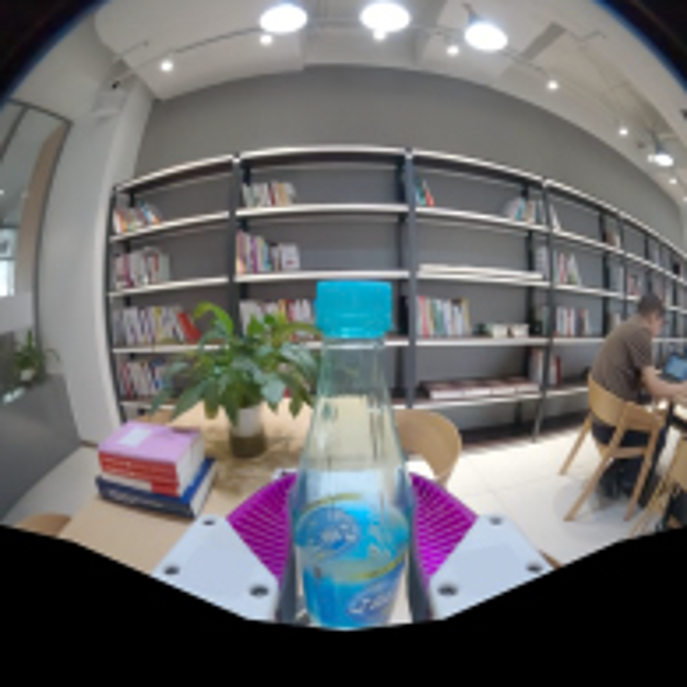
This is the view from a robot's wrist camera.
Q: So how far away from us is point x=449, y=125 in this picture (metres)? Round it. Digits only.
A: 1.9
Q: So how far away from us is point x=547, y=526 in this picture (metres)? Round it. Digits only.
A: 1.1
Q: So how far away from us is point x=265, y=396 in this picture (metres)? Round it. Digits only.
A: 0.5
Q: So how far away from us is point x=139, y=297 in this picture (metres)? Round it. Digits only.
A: 2.0
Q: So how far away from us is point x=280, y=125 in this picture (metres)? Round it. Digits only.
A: 1.8
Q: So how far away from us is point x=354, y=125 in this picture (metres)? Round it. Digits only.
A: 1.9
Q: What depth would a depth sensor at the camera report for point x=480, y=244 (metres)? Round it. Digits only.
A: 2.0
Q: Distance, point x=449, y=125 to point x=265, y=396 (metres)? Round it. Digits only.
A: 2.5
